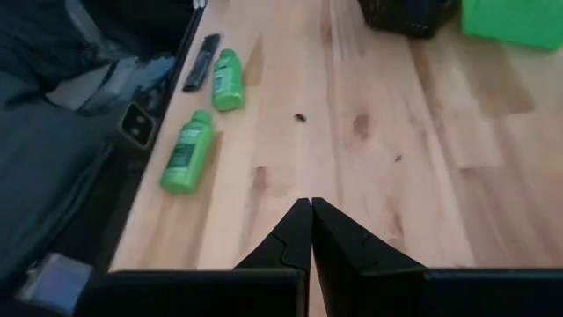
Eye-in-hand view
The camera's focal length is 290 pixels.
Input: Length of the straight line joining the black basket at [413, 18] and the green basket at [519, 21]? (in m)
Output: They're about 0.098 m apart.
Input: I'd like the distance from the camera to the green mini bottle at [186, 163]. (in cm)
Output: It's about 29.5 cm away.
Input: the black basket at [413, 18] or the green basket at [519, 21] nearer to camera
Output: The green basket is closer to the camera.
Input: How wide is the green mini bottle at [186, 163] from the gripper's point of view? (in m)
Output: About 0.035 m, judging by the image.
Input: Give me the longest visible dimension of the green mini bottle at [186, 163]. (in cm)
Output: Looks like 9.7 cm.
